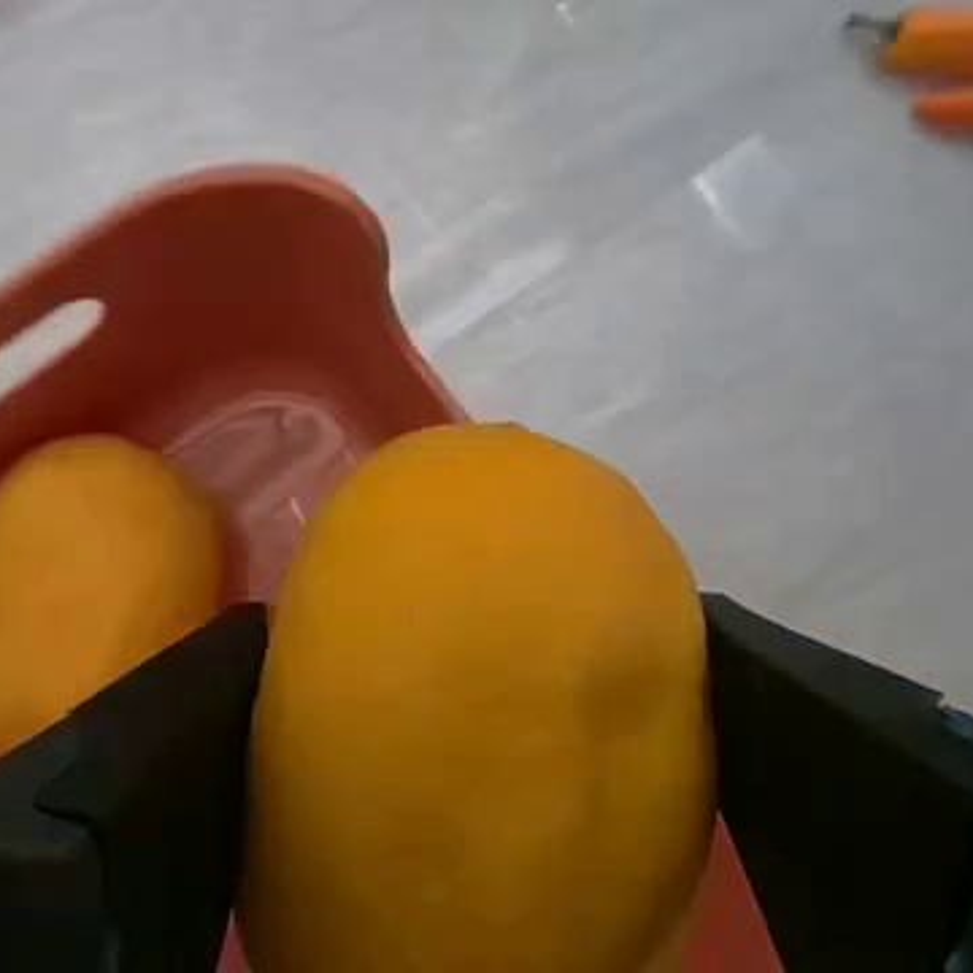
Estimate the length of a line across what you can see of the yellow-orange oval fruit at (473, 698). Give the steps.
Real size ~ 4.5 cm
Endpoints: (260, 698), (704, 698)
Apparent size = 704 - 260 = 444 px
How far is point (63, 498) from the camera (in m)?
0.174
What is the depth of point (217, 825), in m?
0.084
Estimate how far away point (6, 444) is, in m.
0.182
